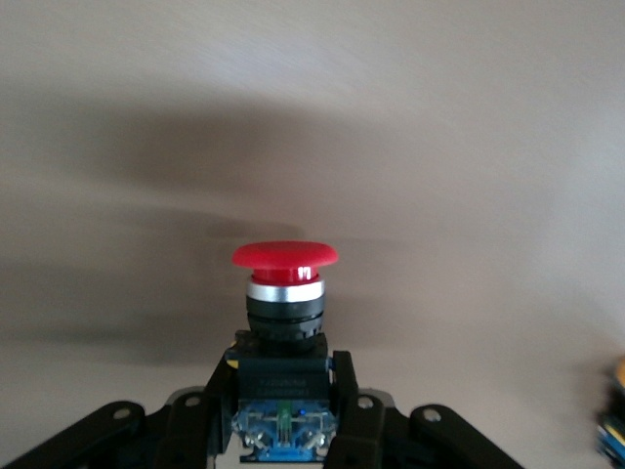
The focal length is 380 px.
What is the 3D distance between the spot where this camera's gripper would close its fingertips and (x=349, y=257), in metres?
0.060

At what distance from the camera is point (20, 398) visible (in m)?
0.182

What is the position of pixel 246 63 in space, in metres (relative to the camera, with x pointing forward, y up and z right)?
(0.149, 0.069, -0.027)

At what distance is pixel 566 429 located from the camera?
0.252 meters

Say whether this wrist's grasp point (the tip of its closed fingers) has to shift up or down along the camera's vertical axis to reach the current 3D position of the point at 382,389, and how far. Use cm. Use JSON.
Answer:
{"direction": "down", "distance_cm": 2.8}

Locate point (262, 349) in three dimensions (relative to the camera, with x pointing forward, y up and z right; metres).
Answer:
(0.143, -0.043, -0.020)

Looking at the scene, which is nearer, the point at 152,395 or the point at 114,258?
the point at 114,258

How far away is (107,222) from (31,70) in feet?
0.203

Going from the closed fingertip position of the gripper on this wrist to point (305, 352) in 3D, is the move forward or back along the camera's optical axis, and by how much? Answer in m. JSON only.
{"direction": "back", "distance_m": 0.022}

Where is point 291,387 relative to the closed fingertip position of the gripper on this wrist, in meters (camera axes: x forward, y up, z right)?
(-0.026, 0.005, 0.002)

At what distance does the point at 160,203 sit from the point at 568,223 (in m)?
0.204

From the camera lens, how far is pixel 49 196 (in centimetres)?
15.4

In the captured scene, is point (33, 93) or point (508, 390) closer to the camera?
point (33, 93)

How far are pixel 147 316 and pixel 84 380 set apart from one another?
48 millimetres

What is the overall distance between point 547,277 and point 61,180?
0.243 metres

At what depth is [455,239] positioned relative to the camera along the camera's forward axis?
19.1 centimetres

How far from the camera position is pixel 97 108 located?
0.480 ft

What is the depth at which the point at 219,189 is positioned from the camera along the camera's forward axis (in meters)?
0.164

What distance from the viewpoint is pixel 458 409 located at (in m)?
0.231

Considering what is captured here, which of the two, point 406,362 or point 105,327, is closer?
point 105,327

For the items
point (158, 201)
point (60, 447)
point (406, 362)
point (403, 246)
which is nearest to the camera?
point (60, 447)

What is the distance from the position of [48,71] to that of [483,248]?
206 millimetres

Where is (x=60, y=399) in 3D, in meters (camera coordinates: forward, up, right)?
(0.186, -0.081, -0.126)

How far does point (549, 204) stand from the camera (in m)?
0.192

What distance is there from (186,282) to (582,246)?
20.9 cm

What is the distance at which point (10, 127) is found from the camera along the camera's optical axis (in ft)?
0.471

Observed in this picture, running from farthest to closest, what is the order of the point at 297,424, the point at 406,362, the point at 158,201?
the point at 406,362, the point at 158,201, the point at 297,424
